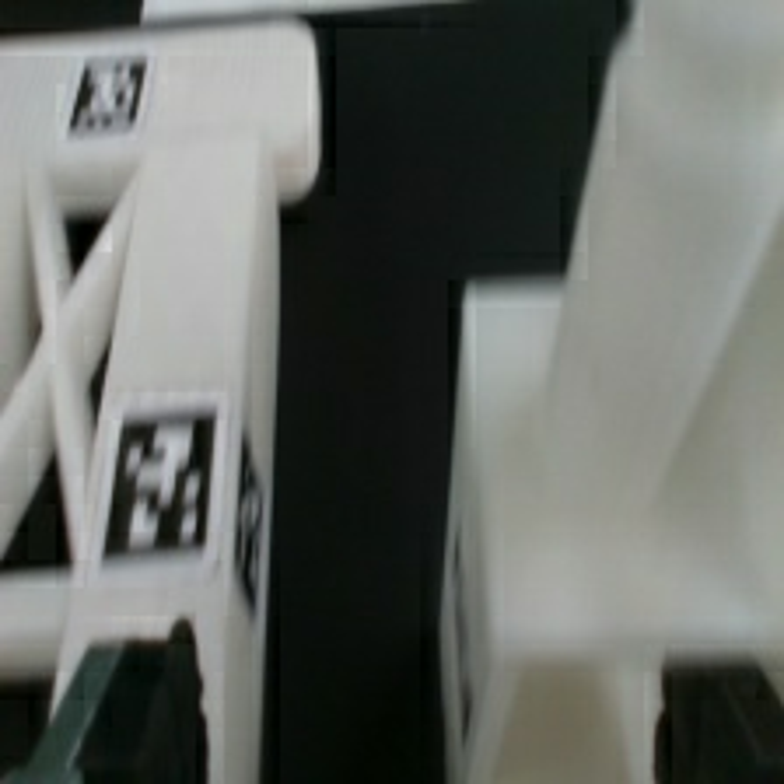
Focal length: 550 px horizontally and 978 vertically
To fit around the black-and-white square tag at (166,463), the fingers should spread 2.0 cm.
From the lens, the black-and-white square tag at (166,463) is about 11.4 cm away.
